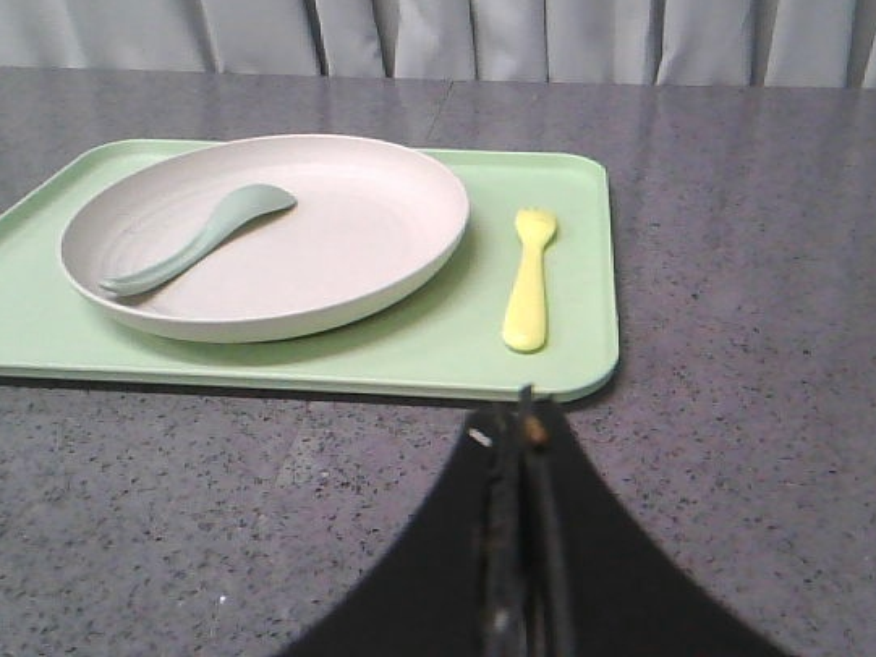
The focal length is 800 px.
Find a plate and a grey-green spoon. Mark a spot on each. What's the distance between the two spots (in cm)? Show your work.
Plate: pixel (373, 227), depth ≈ 49.6 cm
Grey-green spoon: pixel (248, 203), depth ≈ 49.4 cm
Gap in the image plane ≈ 7.8 cm
Depth gap = 49.6 - 49.4 = 0.2 cm
Straight-line distance = sqrt(gap in the image plane^2 + depth gap^2) = sqrt(7.8^2 + 0.2^2) = 7.8 cm
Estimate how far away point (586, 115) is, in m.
0.678
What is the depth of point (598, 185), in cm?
54.3
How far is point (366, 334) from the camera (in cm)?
40.5
